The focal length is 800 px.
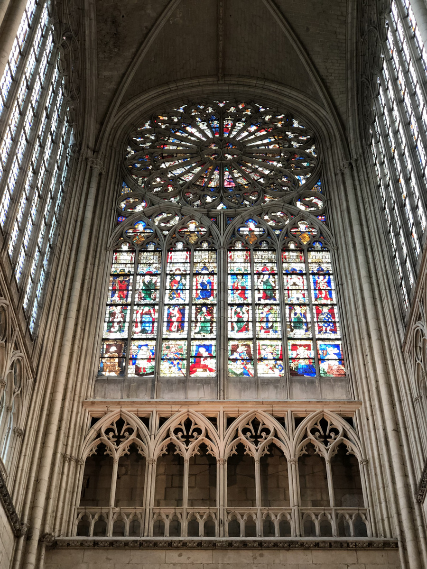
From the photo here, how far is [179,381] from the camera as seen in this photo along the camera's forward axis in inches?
617

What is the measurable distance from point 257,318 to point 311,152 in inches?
245

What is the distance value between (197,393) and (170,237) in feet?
14.8

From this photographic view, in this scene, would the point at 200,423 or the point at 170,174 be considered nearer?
the point at 200,423

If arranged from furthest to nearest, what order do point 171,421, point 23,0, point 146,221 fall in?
1. point 146,221
2. point 171,421
3. point 23,0

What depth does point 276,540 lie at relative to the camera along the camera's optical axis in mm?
12883

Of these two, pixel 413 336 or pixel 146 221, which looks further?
pixel 146 221

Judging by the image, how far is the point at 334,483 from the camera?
14.4 meters

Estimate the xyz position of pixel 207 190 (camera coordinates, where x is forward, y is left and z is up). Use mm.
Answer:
(19969, 149, 2363)

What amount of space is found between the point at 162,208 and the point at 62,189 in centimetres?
282

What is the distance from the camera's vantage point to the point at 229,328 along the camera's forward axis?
54.3 feet

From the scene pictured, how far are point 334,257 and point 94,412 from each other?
21.4ft

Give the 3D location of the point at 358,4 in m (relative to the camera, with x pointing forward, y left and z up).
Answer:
(19.44, -3.54, 6.86)

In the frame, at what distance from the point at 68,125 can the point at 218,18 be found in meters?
5.78

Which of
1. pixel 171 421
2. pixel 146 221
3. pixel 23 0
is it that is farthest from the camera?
pixel 146 221

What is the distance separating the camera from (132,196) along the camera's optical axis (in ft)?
64.8

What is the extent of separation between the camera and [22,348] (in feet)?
44.0

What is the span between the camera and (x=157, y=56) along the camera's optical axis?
70.4 feet

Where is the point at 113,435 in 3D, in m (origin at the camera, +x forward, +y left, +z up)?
(14.70, 1.84, -2.78)

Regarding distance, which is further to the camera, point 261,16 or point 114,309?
point 261,16

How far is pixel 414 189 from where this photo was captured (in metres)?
14.1

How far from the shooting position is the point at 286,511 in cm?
1355

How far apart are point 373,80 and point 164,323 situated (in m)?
7.41
